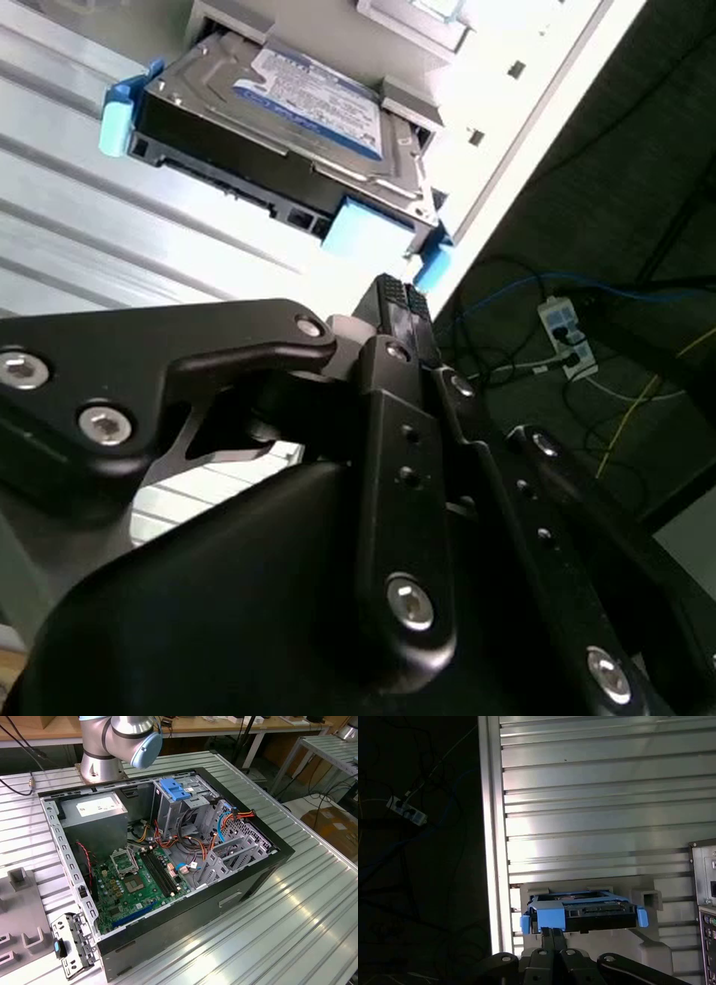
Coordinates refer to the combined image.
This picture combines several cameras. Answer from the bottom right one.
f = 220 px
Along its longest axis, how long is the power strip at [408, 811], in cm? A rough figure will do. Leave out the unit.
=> 25
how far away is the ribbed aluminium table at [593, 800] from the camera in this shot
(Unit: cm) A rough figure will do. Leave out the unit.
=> 37
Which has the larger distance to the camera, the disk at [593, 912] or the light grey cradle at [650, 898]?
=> light grey cradle
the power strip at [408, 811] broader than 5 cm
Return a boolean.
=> True
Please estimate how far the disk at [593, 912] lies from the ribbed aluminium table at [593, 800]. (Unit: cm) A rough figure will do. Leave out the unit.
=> 22
